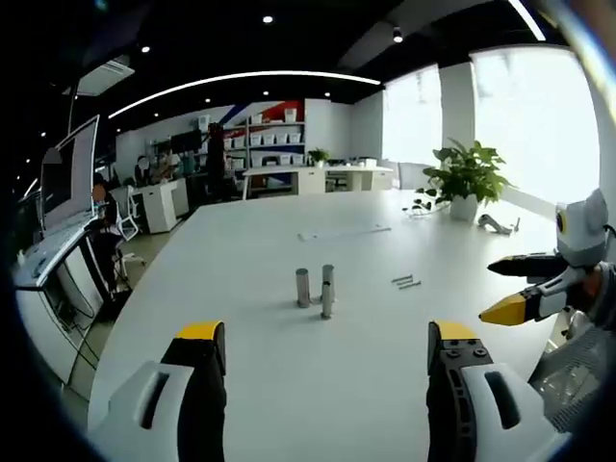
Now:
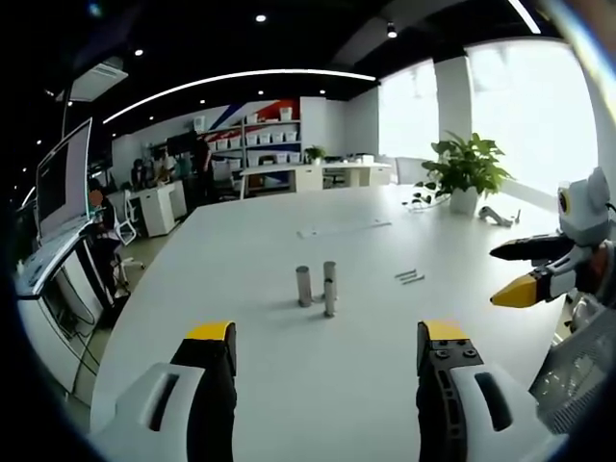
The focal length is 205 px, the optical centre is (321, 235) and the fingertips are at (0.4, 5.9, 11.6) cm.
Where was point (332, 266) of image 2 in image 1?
[330, 269]
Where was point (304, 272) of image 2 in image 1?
[303, 275]
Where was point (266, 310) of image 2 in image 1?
[264, 310]
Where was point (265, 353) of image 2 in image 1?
[262, 351]
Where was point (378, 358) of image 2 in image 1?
[373, 359]
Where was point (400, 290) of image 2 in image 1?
[397, 294]
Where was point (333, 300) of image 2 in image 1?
[331, 302]
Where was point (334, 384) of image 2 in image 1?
[329, 382]
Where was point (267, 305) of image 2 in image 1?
[265, 305]
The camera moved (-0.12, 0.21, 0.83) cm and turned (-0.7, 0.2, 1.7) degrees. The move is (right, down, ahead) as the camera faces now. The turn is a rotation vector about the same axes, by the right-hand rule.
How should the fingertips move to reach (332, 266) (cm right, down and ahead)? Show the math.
Match in image 1: (330, 269)
Lens distortion: small
With the camera's turn undone = (330, 269) rotated by (0.7, -0.2, -1.7) degrees = (330, 266)
Parallax in x = 330 − 332 = -2 px, too small to triangulate
Depth by eye ≈ 29.8 cm
Right of the camera = (x − centre x) × depth / focal length = (332 − 321) × 29.8 / 205 = 1.6 cm
Down from the camera = (y − centre y) × depth / focal length = (266 − 235) × 29.8 / 205 = 4.5 cm
From the fingertips = (right, down, depth) − fingertips = (1.6, 4.5, 29.8) − (0.4, 5.9, 11.6) = (1.2, -1.4, 18.2) cm
Between the fingers? no
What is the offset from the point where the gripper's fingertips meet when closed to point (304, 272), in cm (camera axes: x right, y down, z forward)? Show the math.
Match in image 1: (303, 275)
Lens distortion: small
With the camera's turn undone = (303, 275) rotated by (0.7, -0.2, -1.7) degrees = (303, 273)
Parallax in x = 303 − 304 = -1 px, too small to triangulate
Depth by eye ≈ 28.5 cm
Right of the camera ≈ -2.4 cm
Down from the camera ≈ 5.3 cm
From the fingertips = (right, down, depth) − fingertips = (-2.4, 5.3, 28.5) − (0.4, 5.9, 11.6) = (-2.8, -0.6, 16.9) cm
Between the fingers? no
